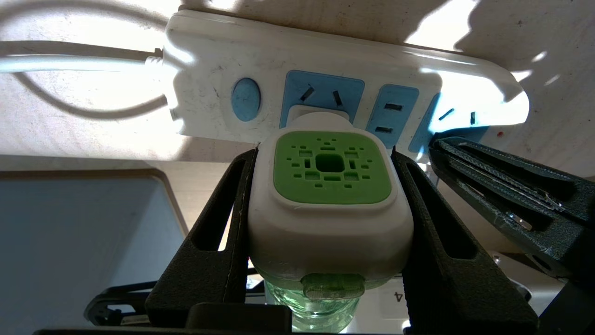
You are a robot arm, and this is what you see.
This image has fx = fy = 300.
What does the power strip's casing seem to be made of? White plastic
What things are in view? Power strip, white and green plug-like device, cable, black gripper, grey panel
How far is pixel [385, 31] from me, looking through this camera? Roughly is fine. 6 inches
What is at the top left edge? A white cable
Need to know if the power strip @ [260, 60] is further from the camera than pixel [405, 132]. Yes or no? No
